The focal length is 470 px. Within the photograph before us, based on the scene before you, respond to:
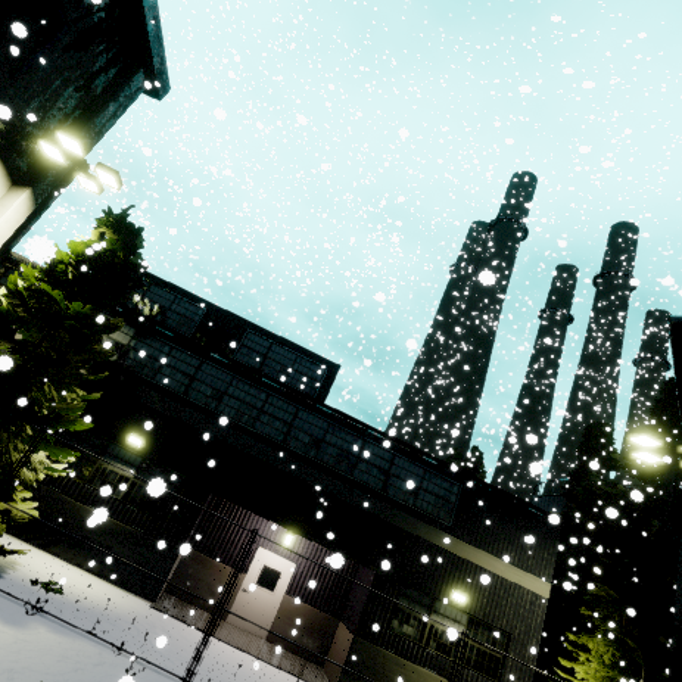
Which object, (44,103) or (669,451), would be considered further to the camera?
(669,451)

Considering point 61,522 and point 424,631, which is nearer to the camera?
point 61,522

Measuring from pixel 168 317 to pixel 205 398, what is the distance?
5506 mm

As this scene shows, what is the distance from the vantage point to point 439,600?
1624 centimetres

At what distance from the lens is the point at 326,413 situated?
17.3m

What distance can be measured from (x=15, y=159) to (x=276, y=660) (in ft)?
55.5

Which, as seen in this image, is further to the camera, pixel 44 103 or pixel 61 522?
pixel 61 522

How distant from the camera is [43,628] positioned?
915cm

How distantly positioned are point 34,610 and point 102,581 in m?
4.75

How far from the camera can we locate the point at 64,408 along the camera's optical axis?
39.3 feet

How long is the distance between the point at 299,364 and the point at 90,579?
1074cm

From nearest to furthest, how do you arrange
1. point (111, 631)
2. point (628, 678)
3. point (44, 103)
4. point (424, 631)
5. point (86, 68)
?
point (111, 631), point (44, 103), point (86, 68), point (424, 631), point (628, 678)

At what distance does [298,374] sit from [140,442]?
24.1 ft

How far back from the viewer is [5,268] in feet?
54.3

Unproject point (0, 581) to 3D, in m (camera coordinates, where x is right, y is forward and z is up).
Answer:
(-7.47, 10.36, -5.23)

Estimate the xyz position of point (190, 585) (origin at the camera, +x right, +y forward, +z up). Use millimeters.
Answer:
(-5199, 16460, -8352)

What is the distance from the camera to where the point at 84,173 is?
1373 cm

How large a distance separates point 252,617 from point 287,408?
23.5 feet

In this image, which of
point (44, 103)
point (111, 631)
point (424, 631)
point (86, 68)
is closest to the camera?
point (111, 631)

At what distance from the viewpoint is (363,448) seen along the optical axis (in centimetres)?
1736

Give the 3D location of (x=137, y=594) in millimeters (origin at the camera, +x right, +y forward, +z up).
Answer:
(-6130, 14346, -7564)

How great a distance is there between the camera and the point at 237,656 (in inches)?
530

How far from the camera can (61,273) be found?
43.1ft
